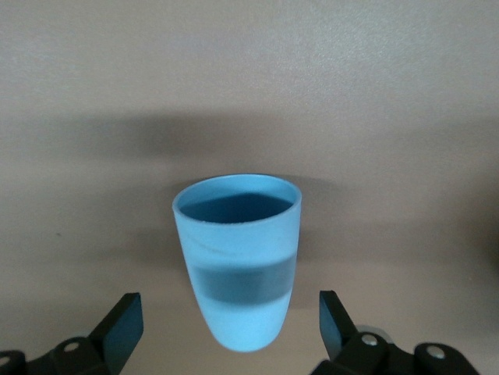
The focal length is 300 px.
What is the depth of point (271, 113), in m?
0.210
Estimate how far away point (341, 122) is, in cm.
21.1
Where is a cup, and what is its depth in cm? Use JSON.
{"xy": [243, 279], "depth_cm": 17.9}
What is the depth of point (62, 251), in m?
0.246
